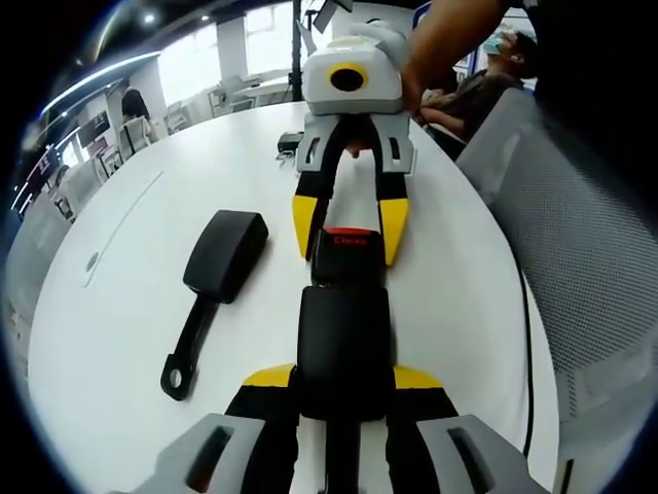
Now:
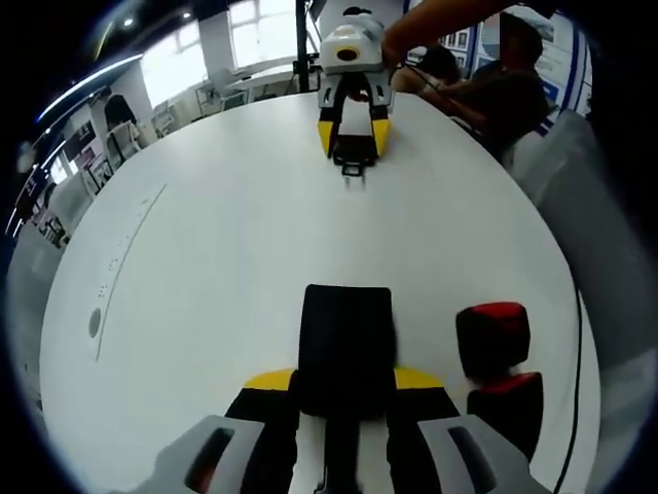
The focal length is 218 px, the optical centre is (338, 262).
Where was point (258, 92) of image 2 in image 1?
[265, 99]
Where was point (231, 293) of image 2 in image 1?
[188, 225]
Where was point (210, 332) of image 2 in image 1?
[167, 247]
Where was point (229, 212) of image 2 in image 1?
[204, 181]
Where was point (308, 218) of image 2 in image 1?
[251, 182]
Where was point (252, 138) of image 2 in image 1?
[237, 135]
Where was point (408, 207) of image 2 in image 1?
hidden
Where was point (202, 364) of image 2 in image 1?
[156, 266]
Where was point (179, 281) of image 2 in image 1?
[160, 221]
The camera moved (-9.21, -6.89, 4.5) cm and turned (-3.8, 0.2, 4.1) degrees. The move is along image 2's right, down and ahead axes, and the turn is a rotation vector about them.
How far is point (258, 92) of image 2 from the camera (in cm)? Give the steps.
Same point in image 1: (265, 99)
Lens distortion: too large to triangulate
Depth ≈ 169.3 cm
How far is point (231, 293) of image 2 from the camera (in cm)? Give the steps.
Same point in image 1: (188, 225)
Lens distortion: too large to triangulate
Depth ≈ 15.7 cm
